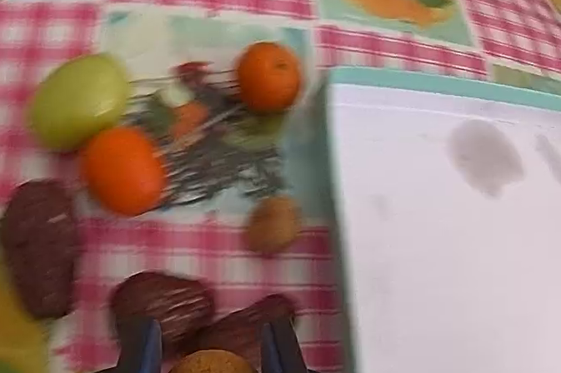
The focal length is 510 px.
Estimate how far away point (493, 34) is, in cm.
31.5
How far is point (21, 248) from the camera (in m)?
0.19
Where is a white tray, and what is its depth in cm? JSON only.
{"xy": [503, 220], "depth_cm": 26.1}
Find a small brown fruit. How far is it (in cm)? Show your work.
Pixel: (272, 227)
Endpoints: (272, 196), (272, 254)
Apparent size = 254 - 196 = 58 px
Real size ~ 2.5 cm
Distance = focal length * real size / apparent size = 510 * 2.5 / 58 = 22.0 cm
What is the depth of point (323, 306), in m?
0.23
